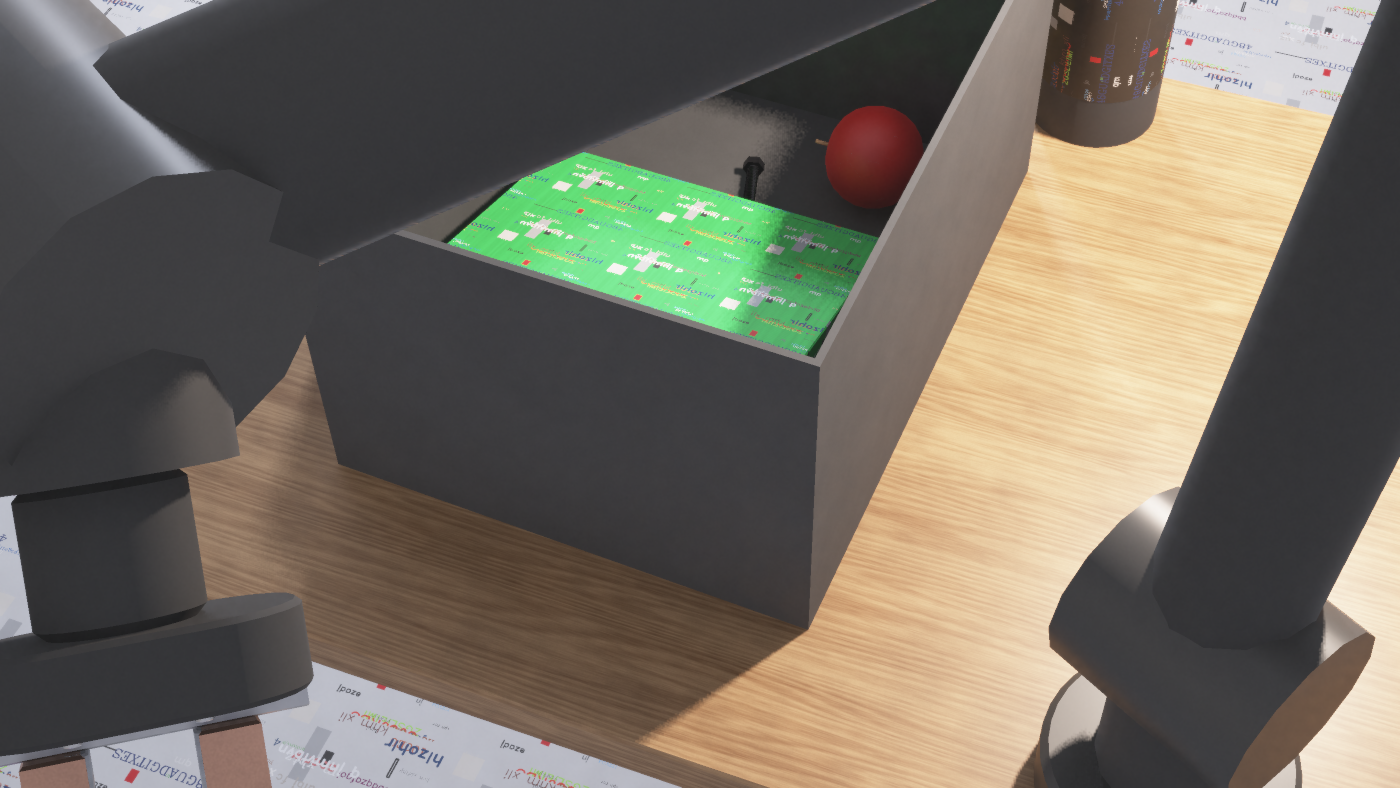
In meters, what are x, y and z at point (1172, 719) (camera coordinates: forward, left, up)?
(0.866, -0.210, -0.145)

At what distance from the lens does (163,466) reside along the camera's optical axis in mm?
506

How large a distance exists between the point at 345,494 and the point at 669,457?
0.234 metres

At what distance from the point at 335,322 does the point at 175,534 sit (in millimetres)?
531

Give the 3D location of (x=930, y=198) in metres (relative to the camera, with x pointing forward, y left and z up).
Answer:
(1.029, -0.122, 0.103)

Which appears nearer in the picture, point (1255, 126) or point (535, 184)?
point (535, 184)

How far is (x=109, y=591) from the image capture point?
512 millimetres

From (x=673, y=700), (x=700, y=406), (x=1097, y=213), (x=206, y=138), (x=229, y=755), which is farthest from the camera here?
(x=1097, y=213)

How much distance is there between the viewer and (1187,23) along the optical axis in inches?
96.72

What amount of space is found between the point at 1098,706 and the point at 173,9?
1872 mm

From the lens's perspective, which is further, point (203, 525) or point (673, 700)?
point (203, 525)

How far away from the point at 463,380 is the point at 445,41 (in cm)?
54.7

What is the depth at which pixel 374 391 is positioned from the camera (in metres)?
1.081

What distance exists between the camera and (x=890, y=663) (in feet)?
3.472

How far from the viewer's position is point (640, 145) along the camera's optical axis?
52.26 inches

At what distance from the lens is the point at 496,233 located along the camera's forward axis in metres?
1.144

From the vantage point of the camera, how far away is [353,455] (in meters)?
1.141
